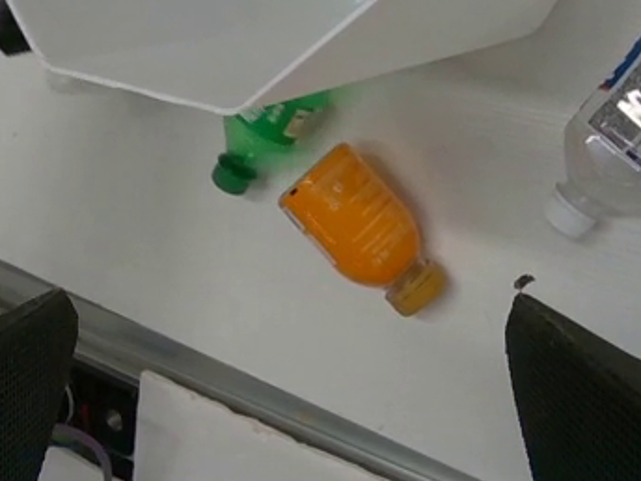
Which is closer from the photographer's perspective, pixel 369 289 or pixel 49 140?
pixel 369 289

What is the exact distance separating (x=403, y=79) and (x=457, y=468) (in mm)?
281

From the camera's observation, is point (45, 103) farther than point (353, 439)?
Yes

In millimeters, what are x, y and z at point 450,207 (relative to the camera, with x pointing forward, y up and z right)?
(497, 22, 88)

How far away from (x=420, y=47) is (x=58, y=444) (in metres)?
0.628

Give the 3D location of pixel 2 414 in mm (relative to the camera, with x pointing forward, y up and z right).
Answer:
(116, -28, -51)

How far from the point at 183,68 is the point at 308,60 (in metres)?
0.083

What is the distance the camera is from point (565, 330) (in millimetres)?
118

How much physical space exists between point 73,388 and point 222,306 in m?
0.209

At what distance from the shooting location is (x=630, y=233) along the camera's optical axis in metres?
0.442

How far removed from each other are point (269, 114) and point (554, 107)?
0.185 meters

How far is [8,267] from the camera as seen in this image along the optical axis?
2.458 ft

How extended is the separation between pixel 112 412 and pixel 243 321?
0.613 ft

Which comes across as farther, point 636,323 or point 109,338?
point 109,338

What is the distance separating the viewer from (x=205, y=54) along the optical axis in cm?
30.8

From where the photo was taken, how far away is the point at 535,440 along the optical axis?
0.129 metres

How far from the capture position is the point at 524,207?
472 millimetres

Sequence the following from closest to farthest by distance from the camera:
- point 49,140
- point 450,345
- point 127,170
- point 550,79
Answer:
point 550,79
point 450,345
point 127,170
point 49,140

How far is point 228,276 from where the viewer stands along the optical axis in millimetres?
605

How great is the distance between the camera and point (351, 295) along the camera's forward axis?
0.549 metres

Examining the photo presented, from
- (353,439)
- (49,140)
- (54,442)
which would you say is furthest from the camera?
(54,442)

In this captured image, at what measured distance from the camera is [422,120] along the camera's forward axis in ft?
1.626

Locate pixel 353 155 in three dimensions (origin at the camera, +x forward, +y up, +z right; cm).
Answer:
(47.5, 5.5, 2.1)
